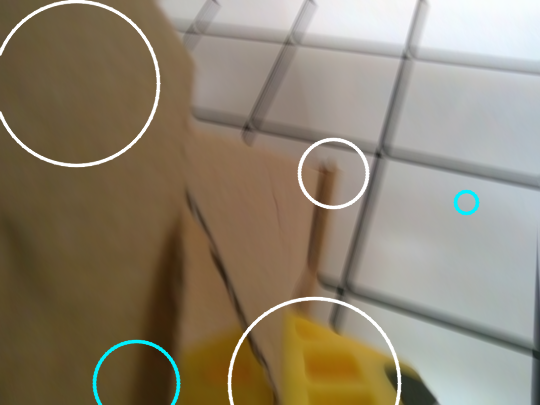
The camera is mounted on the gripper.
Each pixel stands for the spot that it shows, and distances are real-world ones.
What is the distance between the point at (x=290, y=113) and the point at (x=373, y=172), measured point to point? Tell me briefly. About 8.1 centimeters, straight-line.
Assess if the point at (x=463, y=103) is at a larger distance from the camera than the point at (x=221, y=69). no
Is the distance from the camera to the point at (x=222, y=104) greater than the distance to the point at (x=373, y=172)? yes
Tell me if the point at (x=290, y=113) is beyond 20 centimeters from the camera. yes
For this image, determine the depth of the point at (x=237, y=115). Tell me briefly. 26.8 centimeters.
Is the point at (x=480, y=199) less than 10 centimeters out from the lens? no
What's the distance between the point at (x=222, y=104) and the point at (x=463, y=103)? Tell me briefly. Just about 18.4 centimeters.
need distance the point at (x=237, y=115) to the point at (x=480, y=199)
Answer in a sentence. That's roughly 18.3 centimeters.
